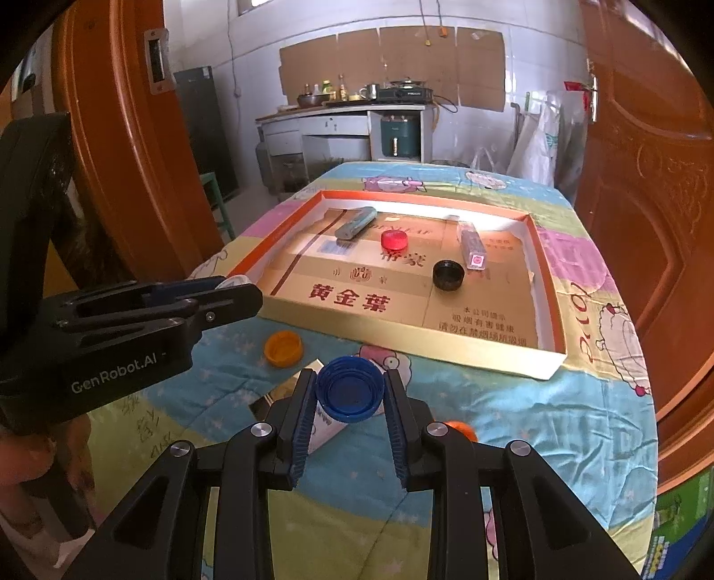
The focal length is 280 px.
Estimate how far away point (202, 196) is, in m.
0.316
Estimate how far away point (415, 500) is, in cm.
12.7
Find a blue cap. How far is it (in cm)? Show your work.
Pixel: (350, 395)
Endpoints: (350, 355), (350, 423)
Apparent size = 423 − 355 = 68 px
Physical size ≈ 3.0 cm
Distance = focal length × physical size ÷ apparent size = 280 × 3.0 ÷ 68 = 12.4 cm
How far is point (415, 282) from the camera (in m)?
0.256
